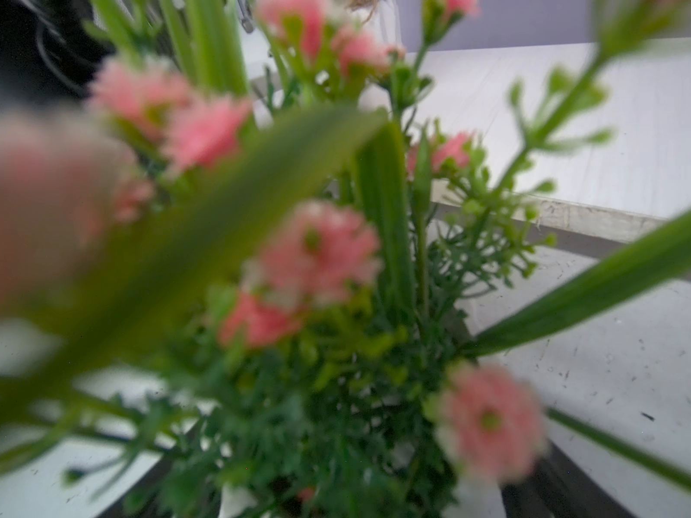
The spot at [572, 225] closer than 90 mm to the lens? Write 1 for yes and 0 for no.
0
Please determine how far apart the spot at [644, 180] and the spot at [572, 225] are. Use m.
0.034 m.
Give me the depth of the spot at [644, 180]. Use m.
0.125 m.
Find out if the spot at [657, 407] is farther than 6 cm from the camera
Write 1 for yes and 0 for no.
1
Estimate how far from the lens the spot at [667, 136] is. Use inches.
5.5 in.
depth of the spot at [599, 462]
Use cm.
11.8 cm.
